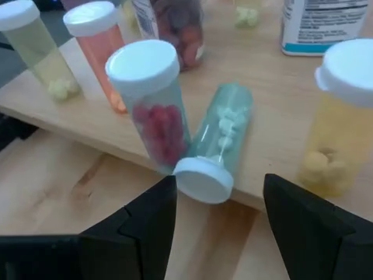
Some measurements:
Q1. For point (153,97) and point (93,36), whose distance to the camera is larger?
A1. point (93,36)

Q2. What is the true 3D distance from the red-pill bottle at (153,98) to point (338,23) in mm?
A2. 140 mm

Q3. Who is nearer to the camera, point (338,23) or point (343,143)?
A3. point (343,143)

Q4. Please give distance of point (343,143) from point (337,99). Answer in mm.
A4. 21 mm

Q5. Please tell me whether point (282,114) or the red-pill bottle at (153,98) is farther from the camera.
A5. point (282,114)

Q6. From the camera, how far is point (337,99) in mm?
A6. 74 mm

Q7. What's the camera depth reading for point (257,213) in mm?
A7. 155 mm

